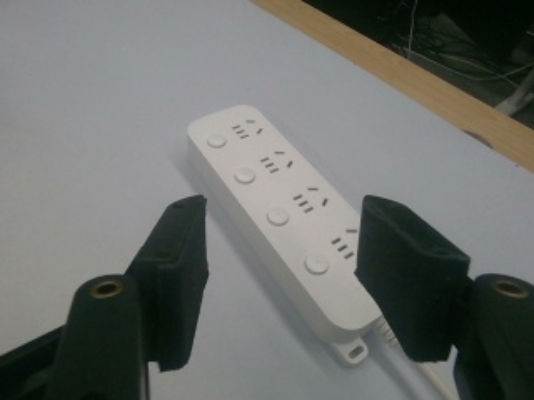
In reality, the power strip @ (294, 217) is seven centimetres wide.
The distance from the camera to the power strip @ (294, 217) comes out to twenty-four centimetres.
